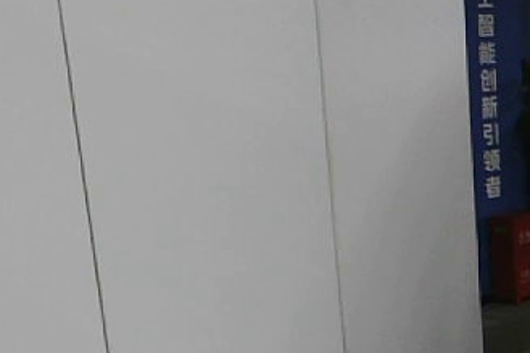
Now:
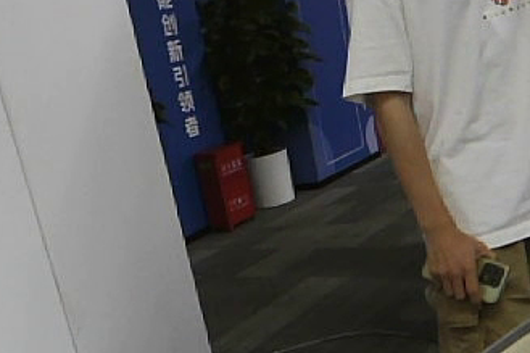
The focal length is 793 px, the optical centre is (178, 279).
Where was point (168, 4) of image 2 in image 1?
[491, 59]
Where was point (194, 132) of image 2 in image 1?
[494, 193]
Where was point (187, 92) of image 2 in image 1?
[495, 151]
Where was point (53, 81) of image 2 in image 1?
[378, 137]
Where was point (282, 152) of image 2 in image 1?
out of view
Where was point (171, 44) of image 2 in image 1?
[487, 100]
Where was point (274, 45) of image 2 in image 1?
out of view
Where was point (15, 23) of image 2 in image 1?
[352, 78]
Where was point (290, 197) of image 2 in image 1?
out of view
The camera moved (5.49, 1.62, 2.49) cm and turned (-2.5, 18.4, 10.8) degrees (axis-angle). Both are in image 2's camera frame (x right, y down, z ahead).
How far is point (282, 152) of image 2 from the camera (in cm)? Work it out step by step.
Same point in image 1: out of view, so can't triangulate
Depth by eye: about 646.4 cm
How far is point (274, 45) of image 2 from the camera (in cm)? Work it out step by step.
Same point in image 1: out of view, so can't triangulate
Depth by eye: about 635.2 cm
